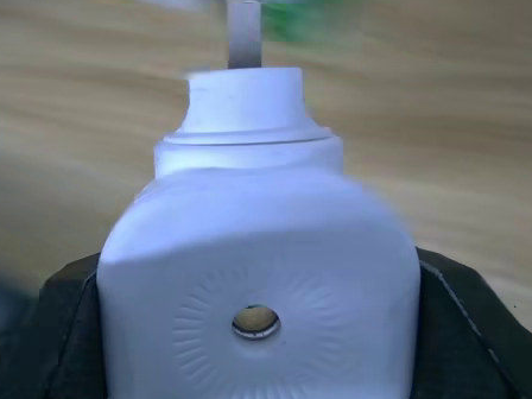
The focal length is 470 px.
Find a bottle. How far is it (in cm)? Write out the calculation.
Pixel: (259, 277)
Edge pixels: (99, 269), (419, 269)
Apparent span = 419 − 99 = 320 px
Actual span ≈ 5.6 cm
Depth = focal length × actual span ÷ apparent span = 470 × 5.6 ÷ 320 = 8.2 cm
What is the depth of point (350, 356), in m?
0.081
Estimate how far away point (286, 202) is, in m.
0.076
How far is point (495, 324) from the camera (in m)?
0.066
